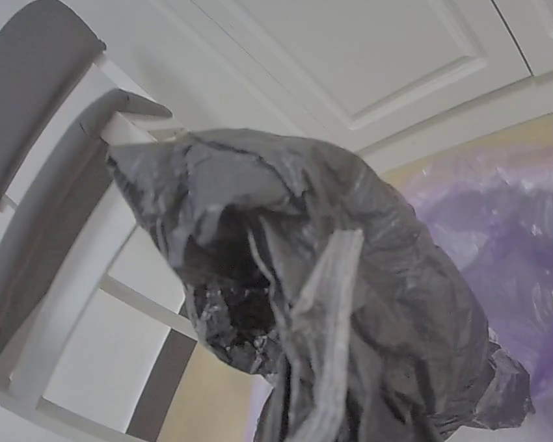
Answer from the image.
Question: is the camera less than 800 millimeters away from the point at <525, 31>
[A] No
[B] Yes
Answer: B

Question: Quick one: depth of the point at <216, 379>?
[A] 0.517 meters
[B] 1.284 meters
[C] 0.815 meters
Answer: C

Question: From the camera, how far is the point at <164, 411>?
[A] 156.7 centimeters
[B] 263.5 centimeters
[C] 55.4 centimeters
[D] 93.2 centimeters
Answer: D

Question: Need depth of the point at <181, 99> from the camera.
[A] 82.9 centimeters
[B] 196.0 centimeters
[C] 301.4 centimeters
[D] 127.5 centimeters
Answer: A

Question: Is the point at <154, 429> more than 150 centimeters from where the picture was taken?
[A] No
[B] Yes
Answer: A

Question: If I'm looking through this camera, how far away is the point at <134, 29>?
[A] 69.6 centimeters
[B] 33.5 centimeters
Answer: A

